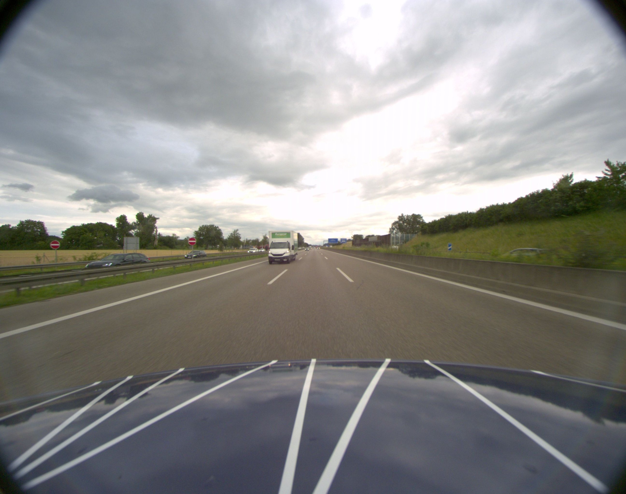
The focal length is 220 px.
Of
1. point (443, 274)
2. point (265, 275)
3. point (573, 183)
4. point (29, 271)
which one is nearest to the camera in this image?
point (443, 274)

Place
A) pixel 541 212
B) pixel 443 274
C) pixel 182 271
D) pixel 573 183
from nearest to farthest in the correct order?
pixel 443 274
pixel 182 271
pixel 573 183
pixel 541 212

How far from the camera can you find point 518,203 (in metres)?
44.9

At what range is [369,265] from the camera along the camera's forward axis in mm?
18161

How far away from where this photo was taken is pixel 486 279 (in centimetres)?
754

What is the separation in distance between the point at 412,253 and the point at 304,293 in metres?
9.73

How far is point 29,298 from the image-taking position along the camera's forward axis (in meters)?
7.41

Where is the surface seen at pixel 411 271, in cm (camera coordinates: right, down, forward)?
(586, 132, 1320)

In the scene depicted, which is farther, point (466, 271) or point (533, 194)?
point (533, 194)

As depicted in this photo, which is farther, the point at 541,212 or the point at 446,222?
the point at 446,222

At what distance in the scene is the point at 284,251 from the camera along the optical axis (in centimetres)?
2057

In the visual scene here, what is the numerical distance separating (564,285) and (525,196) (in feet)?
183

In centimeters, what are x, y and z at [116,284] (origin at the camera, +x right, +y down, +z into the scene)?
(-921, 160, 1021)

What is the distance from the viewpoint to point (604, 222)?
28.9 meters

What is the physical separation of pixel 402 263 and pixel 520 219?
4744 centimetres

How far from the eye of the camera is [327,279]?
35.6 feet

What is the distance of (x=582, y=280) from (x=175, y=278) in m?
16.3

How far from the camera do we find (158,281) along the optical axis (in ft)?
38.9

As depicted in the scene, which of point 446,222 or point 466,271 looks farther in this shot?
point 446,222

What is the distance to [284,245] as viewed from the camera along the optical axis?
22615 millimetres

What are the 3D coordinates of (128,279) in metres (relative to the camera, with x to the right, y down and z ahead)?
(-10.80, 1.74, 12.80)

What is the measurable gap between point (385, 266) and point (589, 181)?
44137 millimetres

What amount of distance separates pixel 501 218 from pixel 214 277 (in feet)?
201
